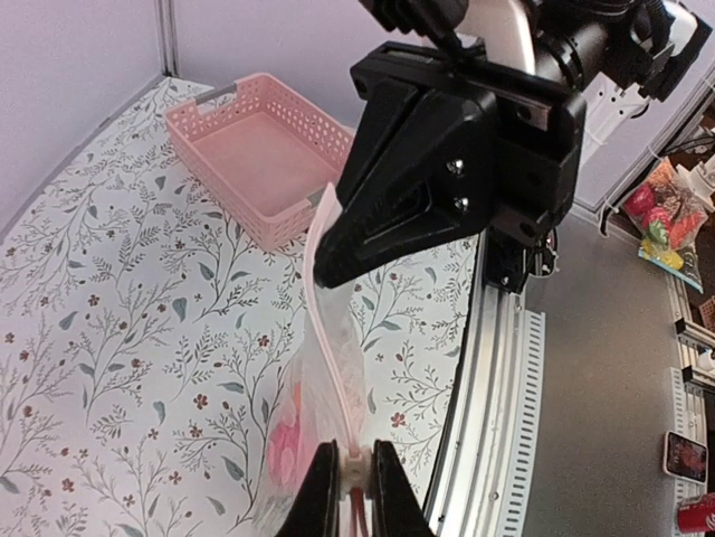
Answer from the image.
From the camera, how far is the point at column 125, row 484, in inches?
The camera is 12.3 in from the point at column 125, row 484.
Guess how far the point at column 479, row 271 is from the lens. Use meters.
It's roughly 0.564 m from the lens.
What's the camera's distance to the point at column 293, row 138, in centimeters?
Roughly 64.0 cm.
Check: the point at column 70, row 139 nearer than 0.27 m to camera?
No
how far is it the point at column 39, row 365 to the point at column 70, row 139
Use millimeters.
It's about 420 mm.
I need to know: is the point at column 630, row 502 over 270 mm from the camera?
Yes
